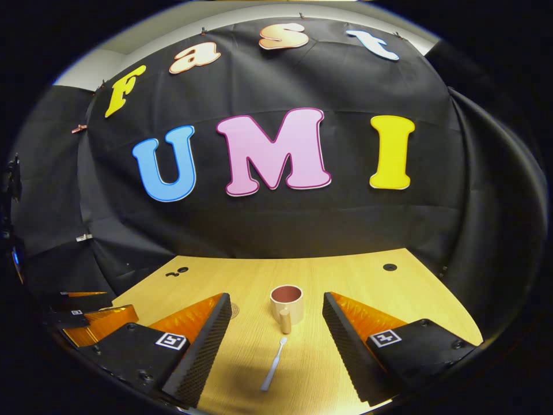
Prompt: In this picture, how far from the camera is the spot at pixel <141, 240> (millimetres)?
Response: ~770 mm

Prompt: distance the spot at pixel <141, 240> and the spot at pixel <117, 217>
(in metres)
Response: ~0.199 m

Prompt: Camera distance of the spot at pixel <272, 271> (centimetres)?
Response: ~68.3 cm

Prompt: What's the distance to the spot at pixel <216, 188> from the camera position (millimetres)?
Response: ~665 mm

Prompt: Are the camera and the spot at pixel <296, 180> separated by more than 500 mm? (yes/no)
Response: yes

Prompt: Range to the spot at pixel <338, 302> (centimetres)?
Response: ~12.1 cm

